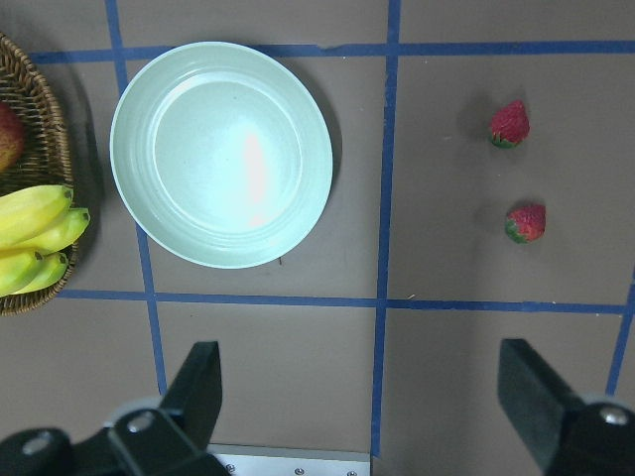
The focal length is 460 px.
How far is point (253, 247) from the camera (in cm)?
43.4
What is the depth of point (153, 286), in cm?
47.5
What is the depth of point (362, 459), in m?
0.521
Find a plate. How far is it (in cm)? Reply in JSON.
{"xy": [221, 154], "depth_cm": 41.8}
